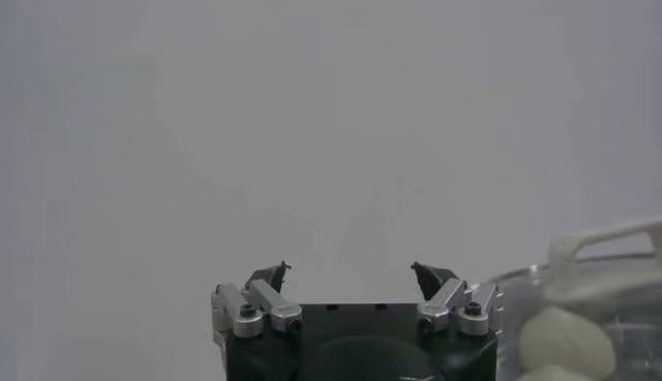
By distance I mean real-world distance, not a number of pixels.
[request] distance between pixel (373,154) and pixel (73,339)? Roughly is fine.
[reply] Approximately 48 cm.
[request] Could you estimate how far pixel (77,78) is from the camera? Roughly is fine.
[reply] It's about 43 cm away.
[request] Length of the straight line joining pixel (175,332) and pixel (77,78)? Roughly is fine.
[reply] Just about 36 cm.
